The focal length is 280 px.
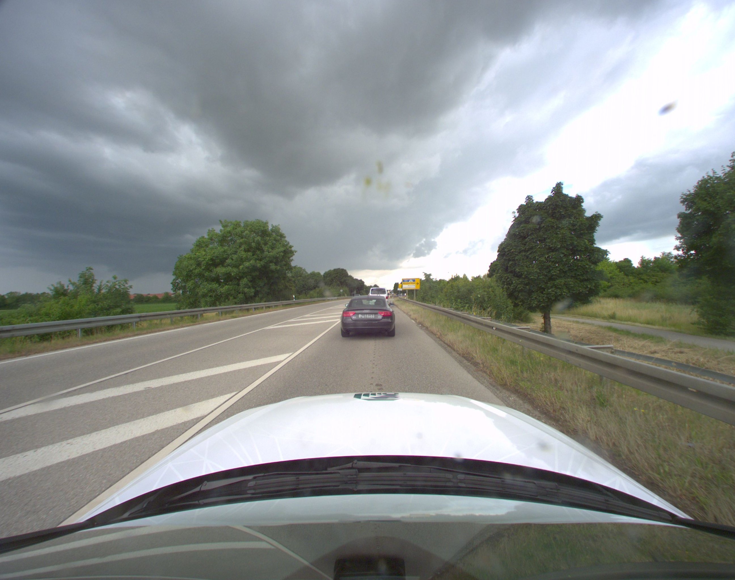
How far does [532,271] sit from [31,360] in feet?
59.6

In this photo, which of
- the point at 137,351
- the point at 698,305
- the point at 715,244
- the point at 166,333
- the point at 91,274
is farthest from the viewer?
the point at 698,305

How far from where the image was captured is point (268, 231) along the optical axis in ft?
95.6

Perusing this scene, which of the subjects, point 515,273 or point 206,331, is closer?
point 206,331

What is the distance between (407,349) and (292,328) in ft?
20.4

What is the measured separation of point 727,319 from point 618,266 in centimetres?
5049

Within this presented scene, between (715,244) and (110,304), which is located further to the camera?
(715,244)

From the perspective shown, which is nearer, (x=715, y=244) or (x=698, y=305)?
(x=715, y=244)

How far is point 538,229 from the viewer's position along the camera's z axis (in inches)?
600

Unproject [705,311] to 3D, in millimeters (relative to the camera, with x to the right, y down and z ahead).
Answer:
(18006, 1259, 14881)

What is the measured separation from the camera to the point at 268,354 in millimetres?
6837

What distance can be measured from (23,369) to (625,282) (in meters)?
72.9

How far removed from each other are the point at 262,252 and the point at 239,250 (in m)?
2.21

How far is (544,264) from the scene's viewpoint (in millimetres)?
14266

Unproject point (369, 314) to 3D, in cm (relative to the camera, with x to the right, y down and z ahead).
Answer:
(-9, 81, 857)

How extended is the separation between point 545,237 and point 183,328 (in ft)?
60.6

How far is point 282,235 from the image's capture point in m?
30.8

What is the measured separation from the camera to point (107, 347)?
799 cm

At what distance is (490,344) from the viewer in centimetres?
556

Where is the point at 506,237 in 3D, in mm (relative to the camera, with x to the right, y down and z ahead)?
(8630, -3228, 17749)

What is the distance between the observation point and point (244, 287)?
25.6 metres

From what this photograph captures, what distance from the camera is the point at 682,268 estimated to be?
1650cm

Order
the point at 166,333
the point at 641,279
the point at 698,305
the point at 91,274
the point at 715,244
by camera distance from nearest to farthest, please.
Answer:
the point at 166,333
the point at 91,274
the point at 715,244
the point at 698,305
the point at 641,279
